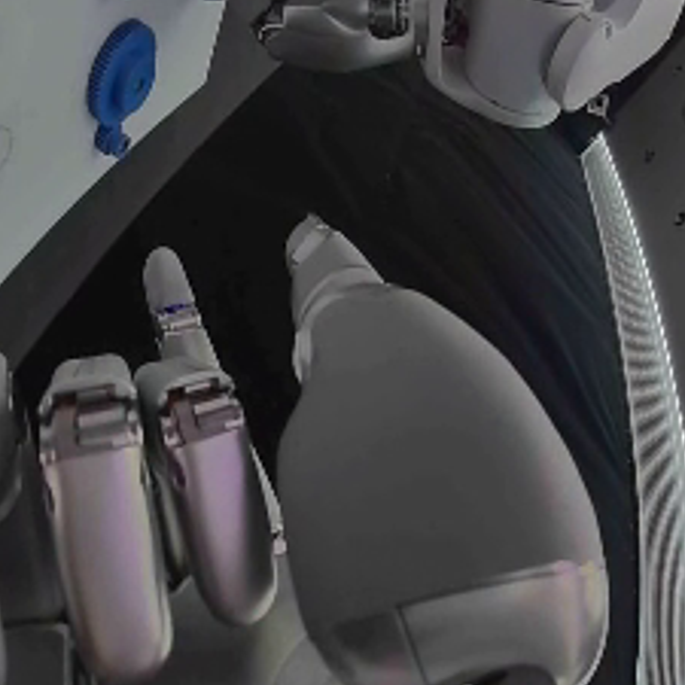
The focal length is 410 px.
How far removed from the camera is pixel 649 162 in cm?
195.0

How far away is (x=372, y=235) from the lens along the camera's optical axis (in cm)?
104.5

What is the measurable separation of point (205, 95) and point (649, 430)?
1.76 metres

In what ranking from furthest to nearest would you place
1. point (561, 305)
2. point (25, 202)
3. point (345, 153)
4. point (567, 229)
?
point (567, 229) → point (561, 305) → point (345, 153) → point (25, 202)

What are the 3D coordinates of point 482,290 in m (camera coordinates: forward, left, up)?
(1.205, -0.426, 0.122)

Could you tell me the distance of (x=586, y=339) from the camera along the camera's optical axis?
4.857 feet

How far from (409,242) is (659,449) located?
3.950 feet

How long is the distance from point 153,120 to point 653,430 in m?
1.81

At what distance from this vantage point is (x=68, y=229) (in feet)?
0.91

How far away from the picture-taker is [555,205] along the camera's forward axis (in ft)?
6.08

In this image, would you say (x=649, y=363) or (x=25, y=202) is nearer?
(x=25, y=202)

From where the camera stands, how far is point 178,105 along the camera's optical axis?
34.5cm

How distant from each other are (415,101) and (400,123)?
0.687 ft

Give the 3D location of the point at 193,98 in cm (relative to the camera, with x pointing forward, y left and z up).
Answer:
(38.1, 15.4, 20.6)

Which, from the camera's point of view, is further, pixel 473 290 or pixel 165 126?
pixel 473 290

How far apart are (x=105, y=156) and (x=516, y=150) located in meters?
2.00

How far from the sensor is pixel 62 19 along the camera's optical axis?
151mm

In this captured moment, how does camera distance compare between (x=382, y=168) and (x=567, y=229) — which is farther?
(x=567, y=229)

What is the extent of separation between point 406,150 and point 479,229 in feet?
1.07

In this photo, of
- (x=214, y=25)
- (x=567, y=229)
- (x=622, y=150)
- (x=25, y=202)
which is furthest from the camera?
(x=622, y=150)

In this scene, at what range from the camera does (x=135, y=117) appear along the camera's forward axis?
281 millimetres

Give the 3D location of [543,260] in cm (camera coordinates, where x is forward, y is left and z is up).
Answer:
(151.9, -80.3, 25.2)

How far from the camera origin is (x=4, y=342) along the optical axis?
9.88 inches
